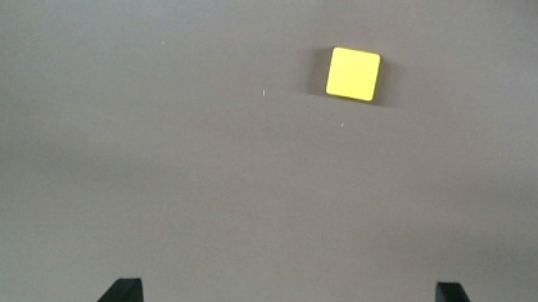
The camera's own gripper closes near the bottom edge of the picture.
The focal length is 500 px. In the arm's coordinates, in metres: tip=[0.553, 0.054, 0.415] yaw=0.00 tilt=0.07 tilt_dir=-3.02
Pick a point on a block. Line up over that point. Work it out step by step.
Block: pixel (353, 75)
Where the gripper would land: (338, 120)
Offset right in the image: about 0.019 m
Offset up in the image: about 0.054 m
Image right, in the arm's axes = (cos(yaw), sin(yaw)) = (cos(0.00), sin(0.00)) = (1.000, 0.000)
Image up, in the arm's axes = (-sin(yaw), cos(yaw)) = (0.000, 1.000)
Move = offset right * image right + offset up * image up = 0.019 * (1.000, 0.000) + 0.054 * (0.000, 1.000) = (0.019, 0.054) m
Target = tip + move = (0.553, 0.054) + (0.019, 0.054) = (0.572, 0.108) m
Length of the move = sqrt(0.019^2 + 0.054^2) = 0.057 m
Lined up before the move (within 0.02 m)? 0.057 >= 0.02, so no
